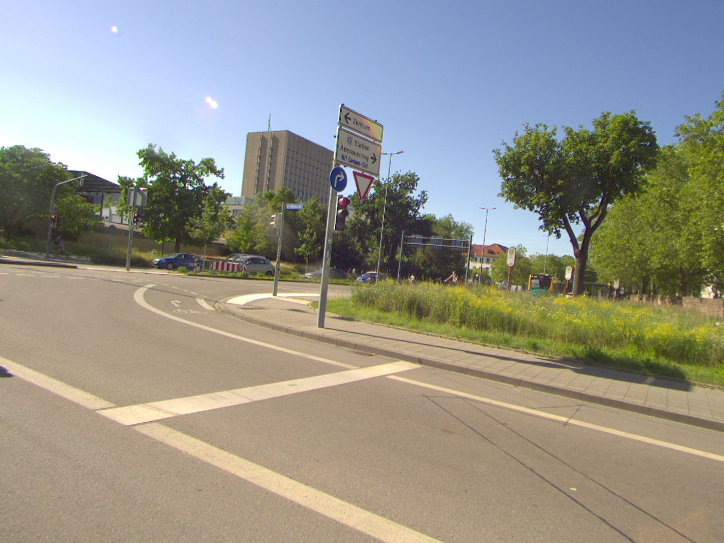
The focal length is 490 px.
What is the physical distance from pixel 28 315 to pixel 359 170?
25.1 feet

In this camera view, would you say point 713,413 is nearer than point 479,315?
Yes

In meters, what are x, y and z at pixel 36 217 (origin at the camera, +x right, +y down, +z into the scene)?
(-28.39, -4.54, 44.23)

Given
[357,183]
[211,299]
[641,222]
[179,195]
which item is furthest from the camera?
[179,195]

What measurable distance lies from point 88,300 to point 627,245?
2062 inches

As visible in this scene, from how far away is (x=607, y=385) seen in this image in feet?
28.7

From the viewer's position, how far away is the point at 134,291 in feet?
53.6

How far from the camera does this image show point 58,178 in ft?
131

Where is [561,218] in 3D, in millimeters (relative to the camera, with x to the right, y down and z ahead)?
(10099, -2564, 24781)

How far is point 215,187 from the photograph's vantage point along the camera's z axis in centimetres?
5566

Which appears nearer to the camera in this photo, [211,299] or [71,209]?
[211,299]

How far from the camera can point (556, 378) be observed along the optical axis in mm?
8972

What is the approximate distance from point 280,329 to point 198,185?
4961 centimetres

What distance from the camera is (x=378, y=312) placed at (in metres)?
15.4

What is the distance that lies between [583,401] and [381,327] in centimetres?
635

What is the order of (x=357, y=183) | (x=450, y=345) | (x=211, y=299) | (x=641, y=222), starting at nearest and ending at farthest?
1. (x=450, y=345)
2. (x=357, y=183)
3. (x=211, y=299)
4. (x=641, y=222)

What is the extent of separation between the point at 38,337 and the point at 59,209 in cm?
4438

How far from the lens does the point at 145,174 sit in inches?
2093

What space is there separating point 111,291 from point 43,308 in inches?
187

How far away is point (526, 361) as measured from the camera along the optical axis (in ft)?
34.1

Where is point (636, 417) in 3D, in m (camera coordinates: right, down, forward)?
(4.11, 2.10, 7.24)

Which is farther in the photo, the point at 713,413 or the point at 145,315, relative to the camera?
the point at 145,315

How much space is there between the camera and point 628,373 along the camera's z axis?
10.1 metres
